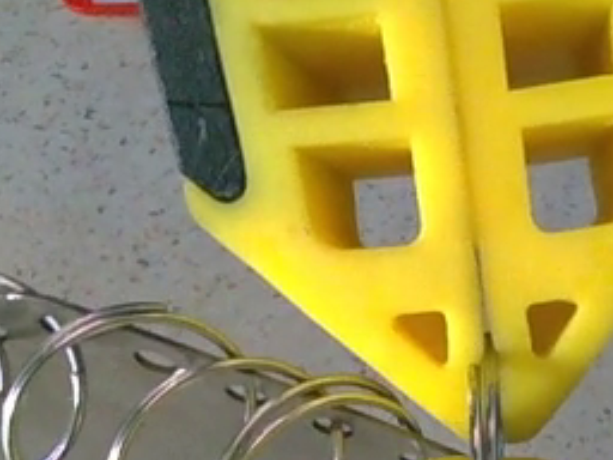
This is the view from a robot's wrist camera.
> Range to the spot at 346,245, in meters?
0.091 meters
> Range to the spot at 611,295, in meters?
0.086 meters
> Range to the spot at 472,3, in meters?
0.078 meters
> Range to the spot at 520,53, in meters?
0.086 meters
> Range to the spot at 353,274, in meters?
0.088 meters
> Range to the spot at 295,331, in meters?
0.318 meters
